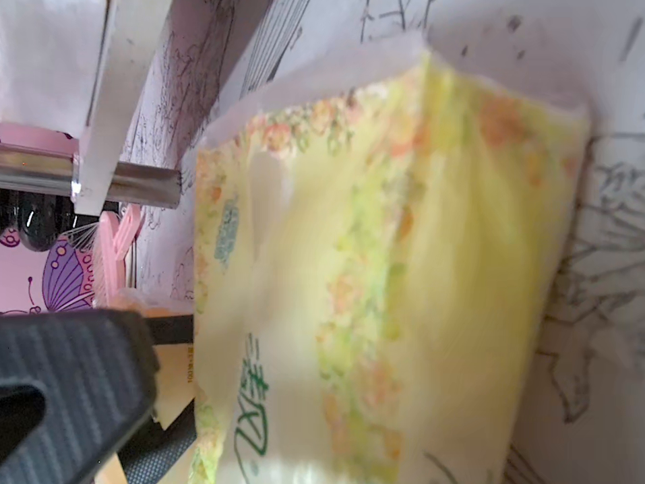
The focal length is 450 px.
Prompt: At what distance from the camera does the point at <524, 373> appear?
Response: ~7.8 centimetres

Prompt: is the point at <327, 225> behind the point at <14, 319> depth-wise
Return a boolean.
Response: true

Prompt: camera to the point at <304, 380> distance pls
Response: ~8.0 centimetres

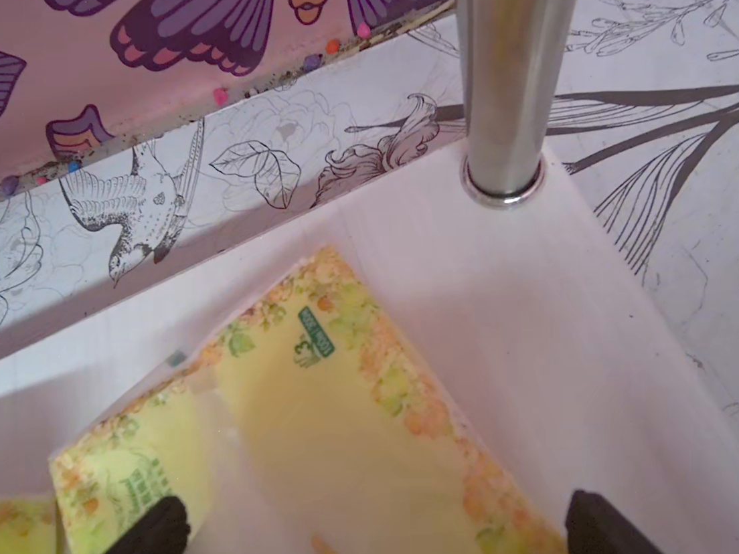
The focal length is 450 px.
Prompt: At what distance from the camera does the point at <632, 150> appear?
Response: ~22.9 centimetres

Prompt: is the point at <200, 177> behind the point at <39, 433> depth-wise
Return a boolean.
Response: true

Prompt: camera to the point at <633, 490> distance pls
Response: ~12.8 centimetres

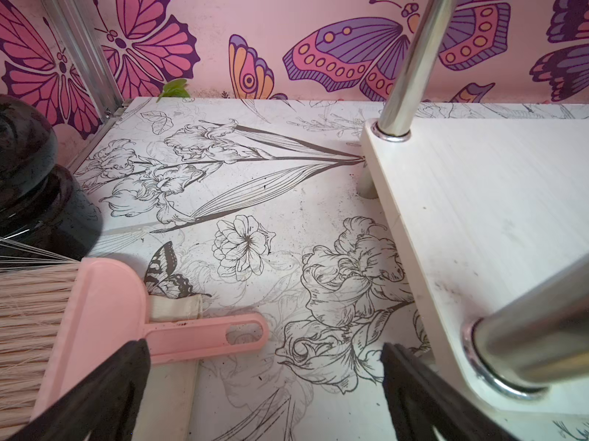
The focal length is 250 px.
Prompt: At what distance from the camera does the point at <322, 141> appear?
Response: ~31.4 centimetres

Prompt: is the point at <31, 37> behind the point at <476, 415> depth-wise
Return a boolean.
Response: true

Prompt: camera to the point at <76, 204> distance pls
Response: ~18.2 centimetres

